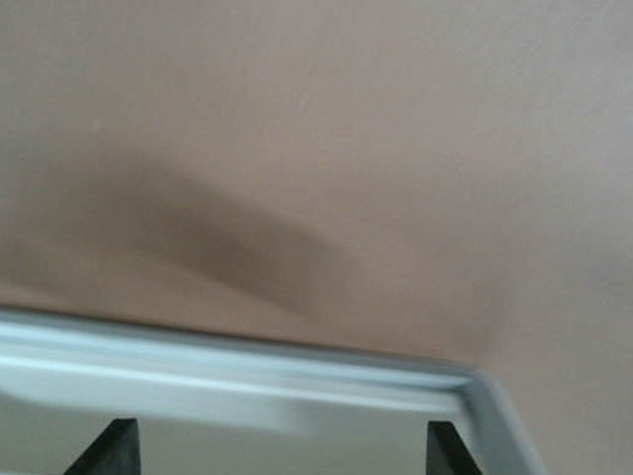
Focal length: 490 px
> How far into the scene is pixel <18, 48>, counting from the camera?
0.181 m
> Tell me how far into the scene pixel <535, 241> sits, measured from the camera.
0.214 m
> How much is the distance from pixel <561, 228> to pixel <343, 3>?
0.130 m
